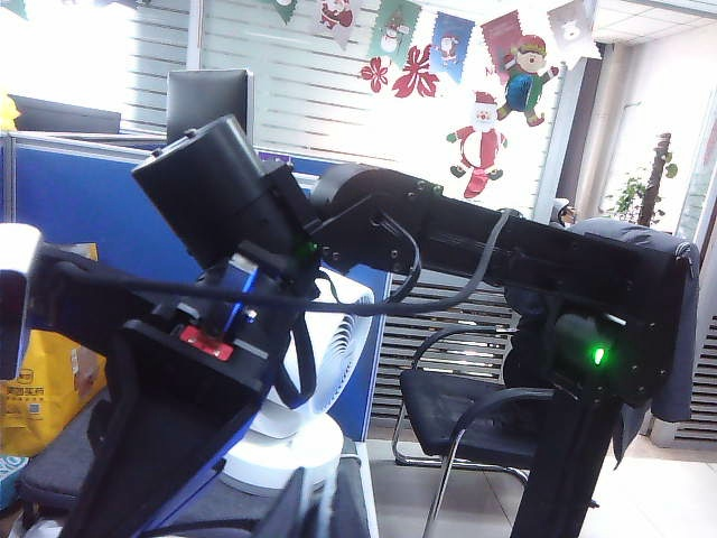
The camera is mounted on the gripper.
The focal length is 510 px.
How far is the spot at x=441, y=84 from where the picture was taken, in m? 1.932 m
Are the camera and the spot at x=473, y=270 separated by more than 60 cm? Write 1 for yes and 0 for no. 0
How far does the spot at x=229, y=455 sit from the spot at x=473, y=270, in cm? 47.9 cm
